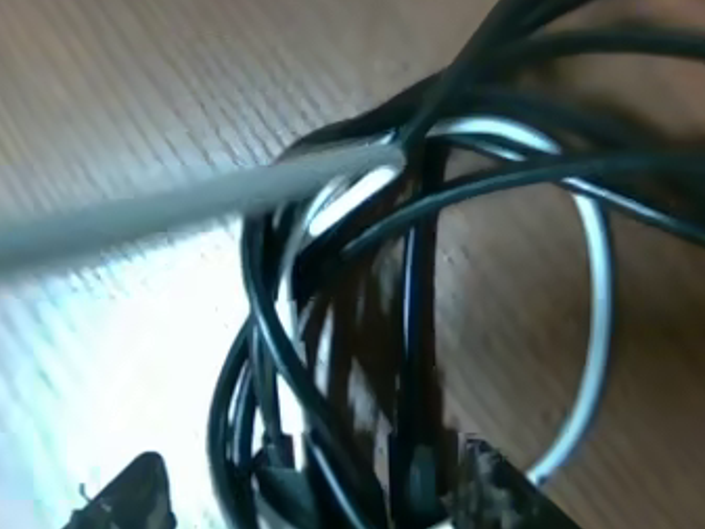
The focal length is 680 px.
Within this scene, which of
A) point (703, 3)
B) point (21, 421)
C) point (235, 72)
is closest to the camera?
point (703, 3)

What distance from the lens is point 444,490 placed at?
0.147 meters

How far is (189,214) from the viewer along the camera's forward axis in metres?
0.153

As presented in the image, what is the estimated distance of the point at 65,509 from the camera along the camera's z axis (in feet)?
0.575

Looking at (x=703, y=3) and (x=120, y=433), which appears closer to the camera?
(x=703, y=3)

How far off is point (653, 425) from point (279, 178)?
0.089 metres

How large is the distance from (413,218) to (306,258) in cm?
2.4

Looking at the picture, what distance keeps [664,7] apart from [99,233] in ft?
0.424

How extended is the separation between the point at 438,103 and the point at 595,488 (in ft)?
0.272

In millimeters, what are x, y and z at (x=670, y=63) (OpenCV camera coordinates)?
(58, -37, 129)

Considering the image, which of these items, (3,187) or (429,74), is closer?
(429,74)

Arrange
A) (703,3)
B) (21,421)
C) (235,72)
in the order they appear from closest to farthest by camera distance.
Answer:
(703,3), (235,72), (21,421)

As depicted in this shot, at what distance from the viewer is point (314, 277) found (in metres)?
0.146

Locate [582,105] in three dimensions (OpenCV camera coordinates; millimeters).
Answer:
(43, -30, 133)

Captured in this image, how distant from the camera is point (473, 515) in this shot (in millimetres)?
83

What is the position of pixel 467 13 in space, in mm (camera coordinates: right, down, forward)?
(22, -50, 137)

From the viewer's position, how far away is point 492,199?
0.139 metres

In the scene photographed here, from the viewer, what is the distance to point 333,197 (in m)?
0.141

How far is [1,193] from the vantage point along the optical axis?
171 millimetres

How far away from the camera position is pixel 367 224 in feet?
0.476

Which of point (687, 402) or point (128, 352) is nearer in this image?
point (687, 402)
